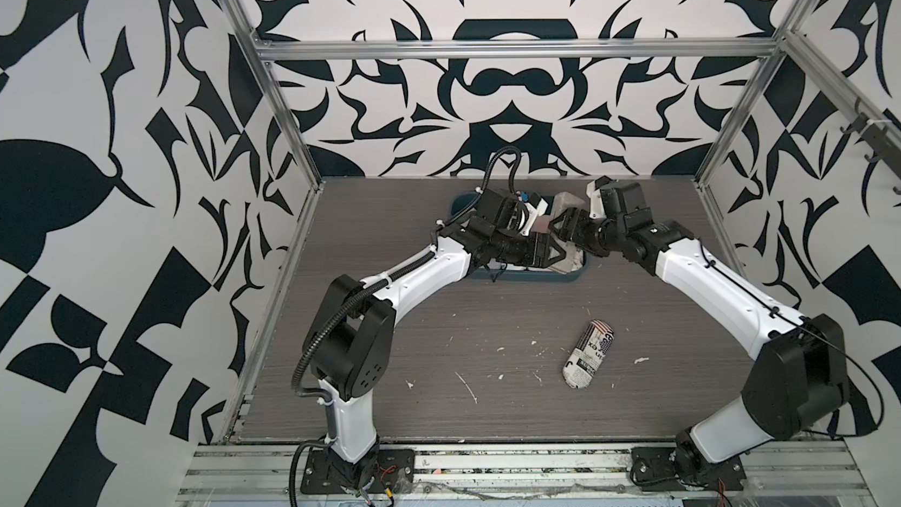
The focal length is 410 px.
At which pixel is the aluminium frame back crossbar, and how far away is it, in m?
(263, 48), 0.929 m
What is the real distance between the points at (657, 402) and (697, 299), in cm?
39.5
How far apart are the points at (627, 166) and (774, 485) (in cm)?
82.8
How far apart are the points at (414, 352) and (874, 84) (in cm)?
100.8
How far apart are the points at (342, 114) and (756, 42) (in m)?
1.032
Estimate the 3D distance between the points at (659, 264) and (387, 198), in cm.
86.7
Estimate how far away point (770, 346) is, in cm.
44.1
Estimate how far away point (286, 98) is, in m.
1.054
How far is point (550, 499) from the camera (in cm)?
73.1
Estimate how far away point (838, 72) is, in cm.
79.6
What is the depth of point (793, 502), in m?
0.728
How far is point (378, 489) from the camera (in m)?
0.731
